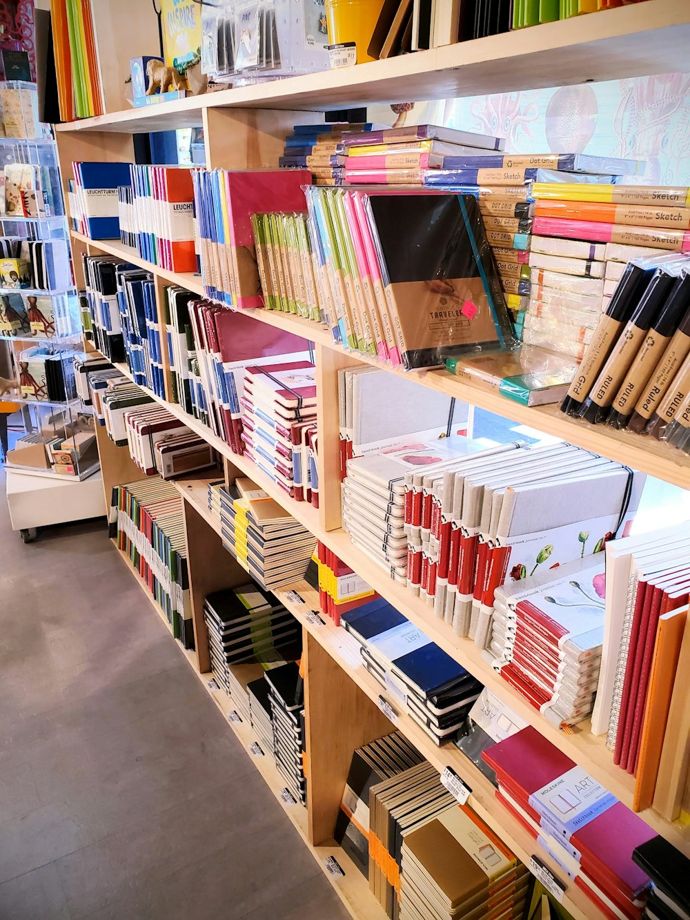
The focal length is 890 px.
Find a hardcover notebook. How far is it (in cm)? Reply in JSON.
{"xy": [439, 277], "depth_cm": 94.5}
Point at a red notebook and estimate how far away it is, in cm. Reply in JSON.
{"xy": [589, 838], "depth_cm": 93.2}
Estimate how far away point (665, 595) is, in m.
0.753
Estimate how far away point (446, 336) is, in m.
0.945
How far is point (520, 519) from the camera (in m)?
0.936
